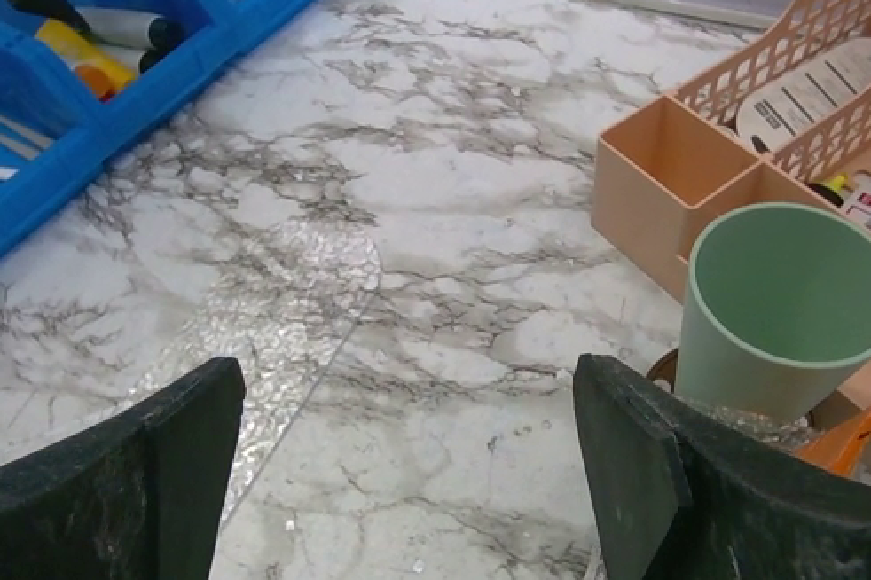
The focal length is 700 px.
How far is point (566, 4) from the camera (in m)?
0.687
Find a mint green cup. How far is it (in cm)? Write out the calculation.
Position in the image: (793, 295)
Endpoints: (778, 419), (808, 208)
Span in pixels = √((808 − 778)² + (419 − 208)²) = 213 px
Real span ≈ 9.8 cm
Distance from the camera = focal length × real span / span in pixels = 700 × 9.8 / 213 = 32.2 cm
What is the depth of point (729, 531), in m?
0.074
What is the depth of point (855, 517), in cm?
6.1
